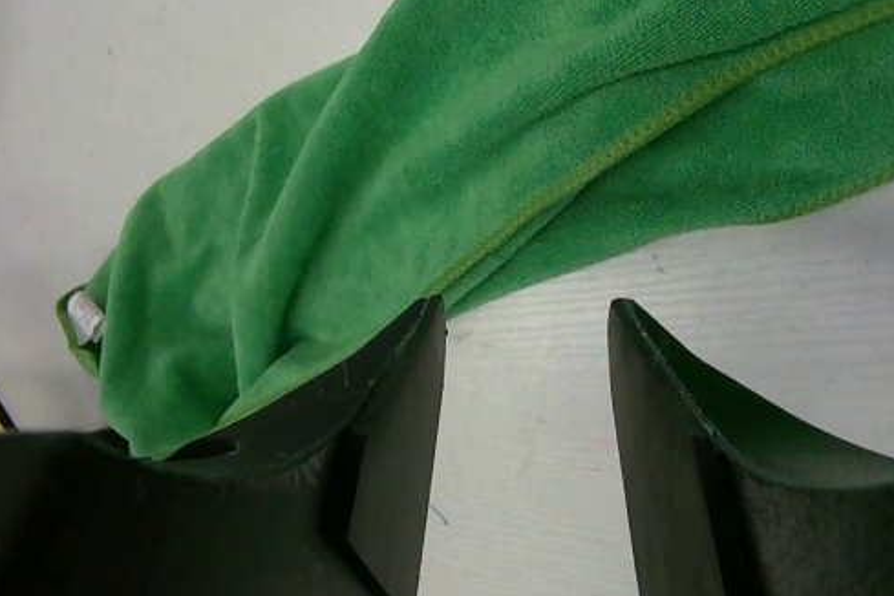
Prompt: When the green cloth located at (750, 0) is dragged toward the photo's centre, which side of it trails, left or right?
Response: right

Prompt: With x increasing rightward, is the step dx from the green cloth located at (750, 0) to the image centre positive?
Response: no

